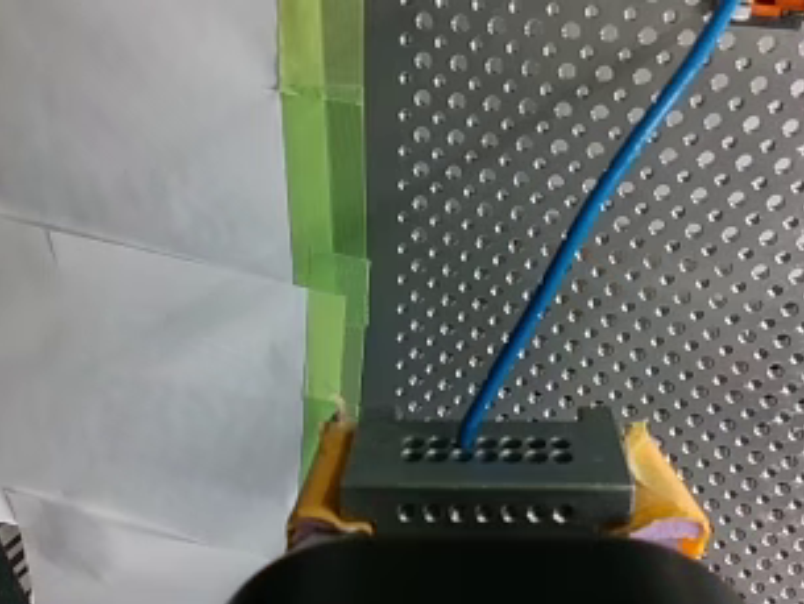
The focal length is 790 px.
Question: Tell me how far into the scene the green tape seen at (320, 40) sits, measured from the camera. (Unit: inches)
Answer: 17.6 inches

